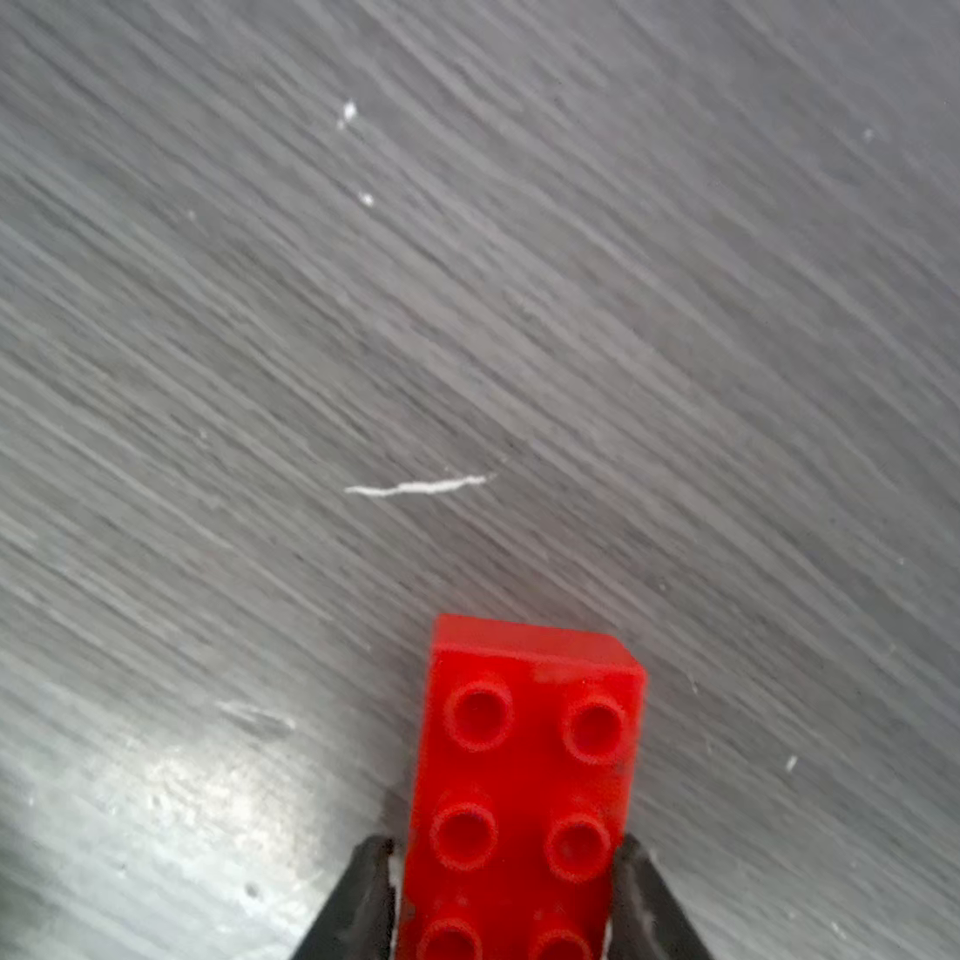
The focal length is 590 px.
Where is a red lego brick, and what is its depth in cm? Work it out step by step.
Position in the image: (537, 694)
Opposite edges: (410, 828), (612, 854)
Size in pixels = sqrt((612 - 410)^2 + (854 - 828)^2) = 204 px
True size: about 2.9 cm
Depth = focal length * true size / size in pixels = 590 * 2.9 / 204 = 8.4 cm
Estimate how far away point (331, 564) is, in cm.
10.2
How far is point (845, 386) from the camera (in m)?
0.106
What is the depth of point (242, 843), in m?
0.104
